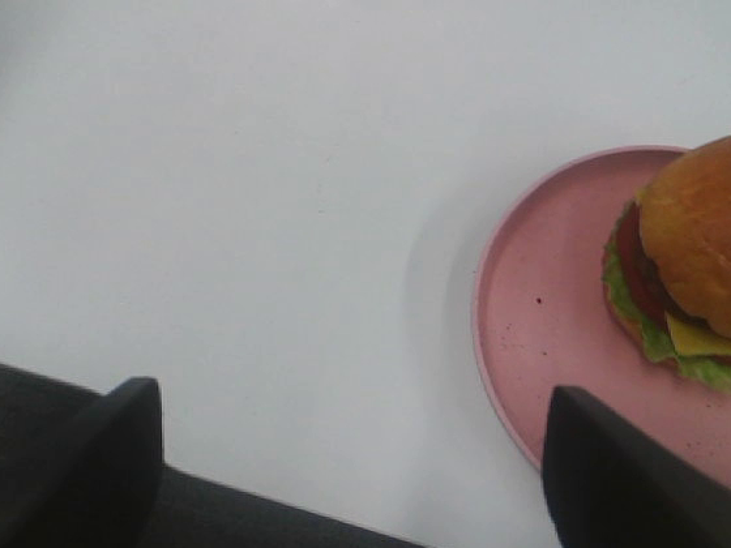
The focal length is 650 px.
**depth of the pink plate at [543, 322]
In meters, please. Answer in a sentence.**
Looking through the camera, the pink plate at [543, 322] is about 0.344 m away.

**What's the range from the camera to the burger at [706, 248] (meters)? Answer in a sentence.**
In this image, the depth of the burger at [706, 248] is roughly 0.283 m.

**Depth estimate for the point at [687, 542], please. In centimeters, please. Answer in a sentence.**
The point at [687, 542] has a depth from the camera of 8.0 cm.

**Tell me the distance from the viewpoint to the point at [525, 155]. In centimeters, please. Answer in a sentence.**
Seen from the camera, the point at [525, 155] lies at a depth of 38.4 cm.

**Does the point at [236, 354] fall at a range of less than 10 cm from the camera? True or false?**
false

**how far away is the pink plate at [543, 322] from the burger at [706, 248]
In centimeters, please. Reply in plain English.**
Straight-line distance, the burger at [706, 248] to the pink plate at [543, 322]: 8.9 cm.

